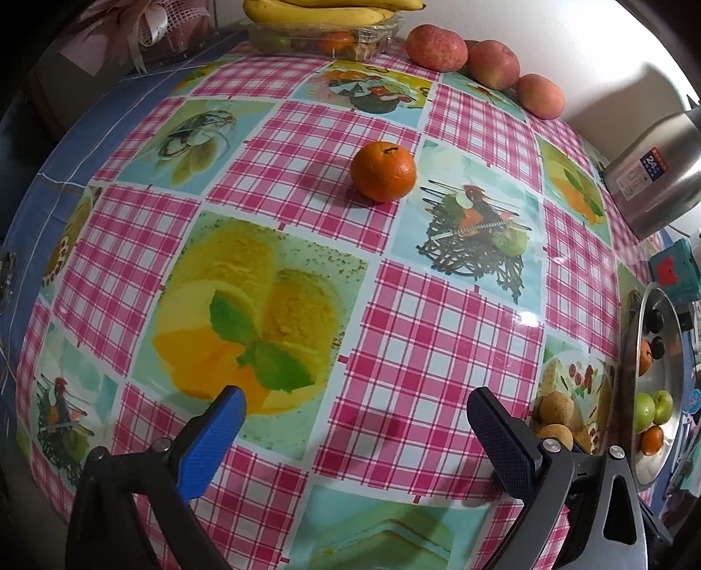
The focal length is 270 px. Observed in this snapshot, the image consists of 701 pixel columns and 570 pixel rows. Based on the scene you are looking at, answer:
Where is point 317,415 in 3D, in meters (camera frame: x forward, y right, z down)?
(0.128, -0.019, 0.054)

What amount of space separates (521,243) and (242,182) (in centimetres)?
20.3

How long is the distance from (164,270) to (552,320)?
26.5 cm

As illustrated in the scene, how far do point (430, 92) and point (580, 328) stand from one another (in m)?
0.266

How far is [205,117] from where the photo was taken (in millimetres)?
171

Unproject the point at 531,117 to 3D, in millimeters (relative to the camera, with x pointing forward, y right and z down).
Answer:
(230, 233, -252)

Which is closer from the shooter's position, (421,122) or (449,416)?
(449,416)

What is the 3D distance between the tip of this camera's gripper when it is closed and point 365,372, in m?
0.008

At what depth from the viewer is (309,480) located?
0.117m

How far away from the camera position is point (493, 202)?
17.5cm

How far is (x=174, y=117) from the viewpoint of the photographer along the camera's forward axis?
0.170 m

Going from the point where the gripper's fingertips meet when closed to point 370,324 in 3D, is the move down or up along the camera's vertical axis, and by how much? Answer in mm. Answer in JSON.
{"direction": "up", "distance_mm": 26}

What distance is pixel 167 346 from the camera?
12.6 cm

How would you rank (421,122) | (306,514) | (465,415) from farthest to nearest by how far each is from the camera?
(421,122) → (465,415) → (306,514)

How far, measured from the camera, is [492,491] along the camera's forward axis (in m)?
0.124

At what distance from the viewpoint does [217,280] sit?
0.139m

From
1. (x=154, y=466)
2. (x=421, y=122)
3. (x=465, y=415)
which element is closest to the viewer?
(x=154, y=466)

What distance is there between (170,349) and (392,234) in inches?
5.84

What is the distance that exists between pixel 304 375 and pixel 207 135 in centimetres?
20.6

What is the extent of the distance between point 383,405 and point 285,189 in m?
0.143

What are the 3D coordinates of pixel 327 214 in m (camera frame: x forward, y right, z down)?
(0.156, -0.017, -0.057)

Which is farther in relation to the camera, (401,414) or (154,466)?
(401,414)

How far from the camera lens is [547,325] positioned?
155 millimetres

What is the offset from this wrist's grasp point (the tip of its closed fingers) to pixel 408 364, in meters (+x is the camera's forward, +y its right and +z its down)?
(0.009, 0.029, -0.005)

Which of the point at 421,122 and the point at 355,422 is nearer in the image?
the point at 355,422

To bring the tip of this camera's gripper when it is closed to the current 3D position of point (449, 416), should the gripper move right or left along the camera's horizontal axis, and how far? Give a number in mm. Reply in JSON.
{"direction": "right", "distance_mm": 53}

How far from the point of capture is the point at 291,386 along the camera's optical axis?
0.130m
